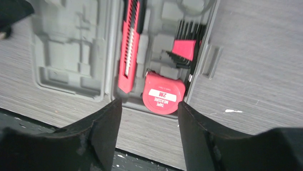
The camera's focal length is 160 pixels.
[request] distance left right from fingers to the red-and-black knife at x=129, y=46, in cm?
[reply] left: 2.9 cm
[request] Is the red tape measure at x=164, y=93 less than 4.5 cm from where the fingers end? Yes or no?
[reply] no
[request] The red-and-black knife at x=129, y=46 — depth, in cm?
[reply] 21.5 cm
